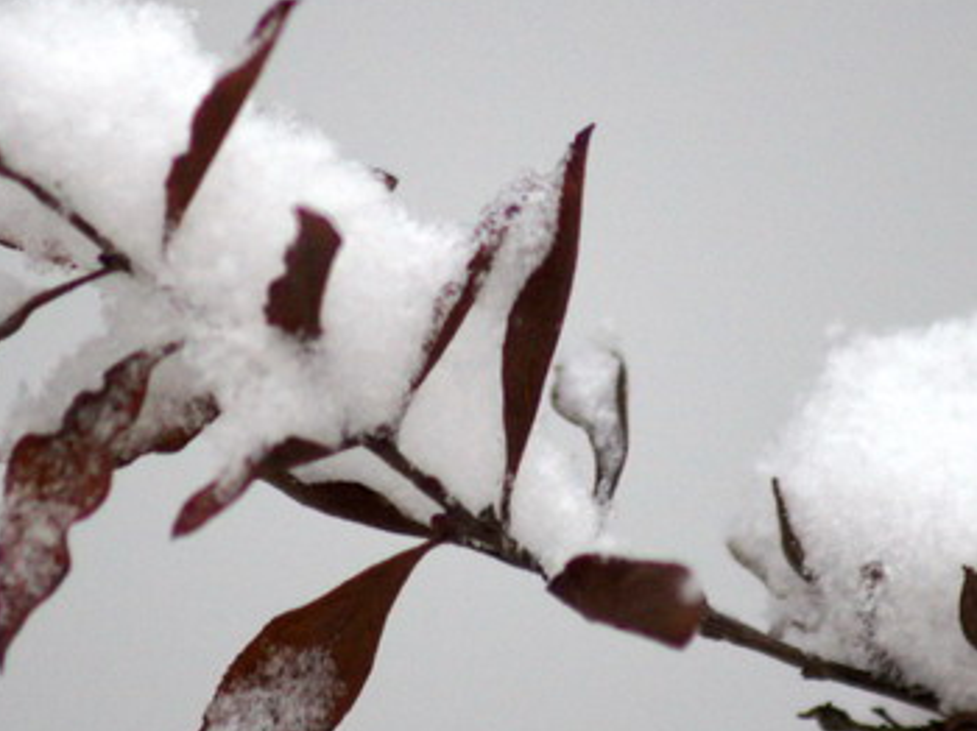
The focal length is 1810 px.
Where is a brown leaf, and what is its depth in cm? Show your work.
Position in the image: (540, 313)
Edges: (503, 509), (584, 129)
Size in the image = √((584 − 503)² + (509 − 129)²) = 389 px
True size ≈ 4.3 cm
Depth = focal length × true size / size in the image = 1810 × 4.3 / 389 = 20.0 cm
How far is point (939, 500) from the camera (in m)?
0.228
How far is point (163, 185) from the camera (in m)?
0.191
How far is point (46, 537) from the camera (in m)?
0.176
